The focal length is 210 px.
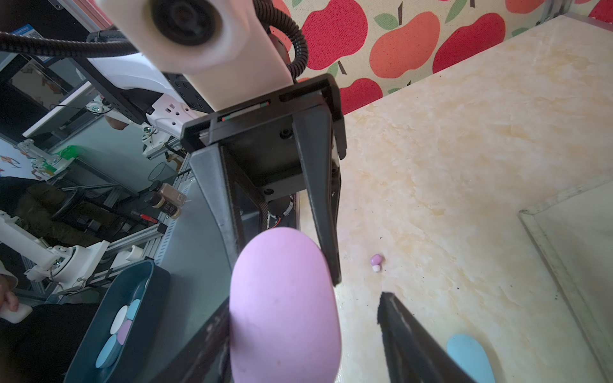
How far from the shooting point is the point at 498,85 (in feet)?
1.54

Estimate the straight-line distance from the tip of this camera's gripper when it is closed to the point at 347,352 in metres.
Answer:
0.30

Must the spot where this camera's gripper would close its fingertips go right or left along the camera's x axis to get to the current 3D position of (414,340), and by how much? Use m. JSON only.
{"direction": "right", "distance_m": 0.032}

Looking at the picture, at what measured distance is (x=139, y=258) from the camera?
0.71m

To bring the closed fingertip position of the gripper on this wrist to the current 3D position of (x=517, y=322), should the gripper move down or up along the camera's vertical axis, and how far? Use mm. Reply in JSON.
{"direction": "down", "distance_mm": 108}

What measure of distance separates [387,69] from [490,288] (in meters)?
0.56

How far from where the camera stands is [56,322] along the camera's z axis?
0.69 m

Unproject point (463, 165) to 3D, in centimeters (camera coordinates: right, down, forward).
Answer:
(29.2, -3.3, 40.4)

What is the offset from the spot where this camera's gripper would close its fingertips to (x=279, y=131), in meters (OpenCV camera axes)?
(-0.017, -0.078, 0.026)

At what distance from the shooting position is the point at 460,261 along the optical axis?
32.2cm

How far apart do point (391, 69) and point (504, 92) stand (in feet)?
0.92

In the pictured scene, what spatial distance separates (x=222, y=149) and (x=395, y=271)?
1.116ft

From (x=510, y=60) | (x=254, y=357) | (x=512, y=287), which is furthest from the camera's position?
(x=510, y=60)

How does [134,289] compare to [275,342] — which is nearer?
[275,342]

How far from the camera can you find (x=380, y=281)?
35.5cm

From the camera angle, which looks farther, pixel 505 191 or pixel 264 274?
pixel 505 191

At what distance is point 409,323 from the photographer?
73mm

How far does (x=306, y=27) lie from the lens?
1.781 ft

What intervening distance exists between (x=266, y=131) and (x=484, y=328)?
1.157 ft

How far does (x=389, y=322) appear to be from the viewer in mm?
80

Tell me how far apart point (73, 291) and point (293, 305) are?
106.7 cm

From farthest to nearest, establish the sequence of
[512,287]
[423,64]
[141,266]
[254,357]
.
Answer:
[423,64] > [141,266] > [512,287] > [254,357]

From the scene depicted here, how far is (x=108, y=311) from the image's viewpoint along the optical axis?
1.803 feet

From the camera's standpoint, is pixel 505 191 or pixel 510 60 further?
pixel 510 60

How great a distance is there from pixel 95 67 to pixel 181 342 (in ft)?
1.60

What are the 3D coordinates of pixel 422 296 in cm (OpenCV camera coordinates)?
(17.0, 15.6, 31.9)

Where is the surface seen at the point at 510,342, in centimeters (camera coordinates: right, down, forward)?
(24.2, 17.7, 25.7)
